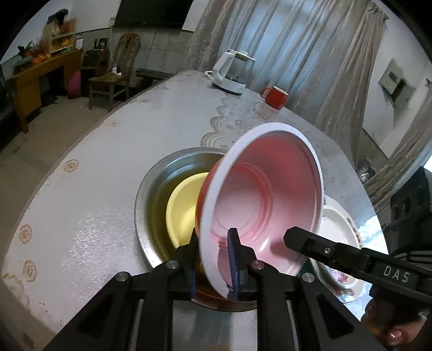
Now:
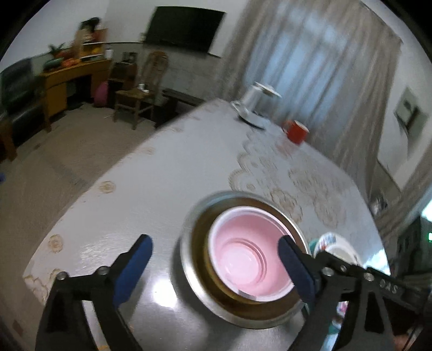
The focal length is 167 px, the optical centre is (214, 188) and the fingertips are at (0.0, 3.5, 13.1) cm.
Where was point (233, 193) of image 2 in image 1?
[201, 150]
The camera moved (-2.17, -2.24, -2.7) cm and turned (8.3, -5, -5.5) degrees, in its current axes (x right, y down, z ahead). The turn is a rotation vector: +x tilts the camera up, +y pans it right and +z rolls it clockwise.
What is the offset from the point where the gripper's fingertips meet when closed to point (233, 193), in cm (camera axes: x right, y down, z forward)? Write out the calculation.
Same point in image 1: (201, 150)
Lens distortion: small
Without the rotation = (201, 150) rotated by (-8.3, 5, 5.5) degrees = (218, 174)
Shift in y = 174 - 193 = -19 px
Pixels from centre = 174 - 188 = -14 px
Depth = (focal length · move down - pixels from centre · move ahead) / shift = (167 · (-2.24) - (-14) · (-2.7)) / (-19) = (-374.08 - 37.8) / (-19) = -411.88 / (-19) = 21.7 cm
Right of the camera = (x - centre x) · depth / focal length = (233 - 214) · 21.7 / 167 = 2.5 cm
Down from the camera = (y - centre y) · depth / focal length = (193 - 188) · 21.7 / 167 = 0.6 cm
Offset = (right, down, depth) - fingertips = (2.5, 0.6, 21.7) - (0.0, 3.5, 13.1) = (2.5, -2.9, 8.6) cm
Between the fingers? no
